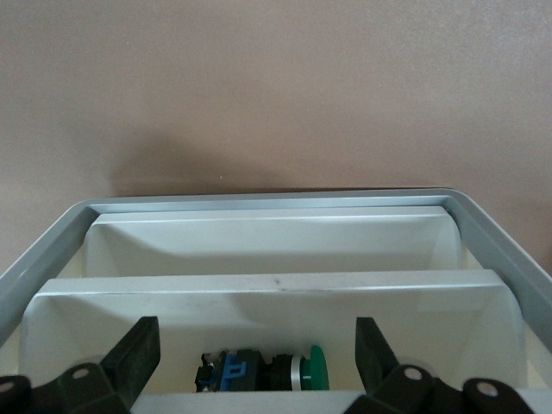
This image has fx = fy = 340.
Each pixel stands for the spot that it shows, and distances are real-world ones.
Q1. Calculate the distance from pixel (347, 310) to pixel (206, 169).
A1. That's roughly 13.6cm.

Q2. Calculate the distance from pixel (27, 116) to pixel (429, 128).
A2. That's roughly 27.1cm.

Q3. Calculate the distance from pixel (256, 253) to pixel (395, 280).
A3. That's roughly 10.6cm.

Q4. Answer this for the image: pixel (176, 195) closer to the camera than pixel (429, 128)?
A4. No.

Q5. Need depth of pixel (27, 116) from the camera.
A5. I'd say 22.5cm.

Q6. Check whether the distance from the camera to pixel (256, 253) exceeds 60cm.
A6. No.

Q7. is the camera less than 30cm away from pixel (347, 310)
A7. Yes.

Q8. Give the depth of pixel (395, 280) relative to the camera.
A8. Maybe 17.5cm.

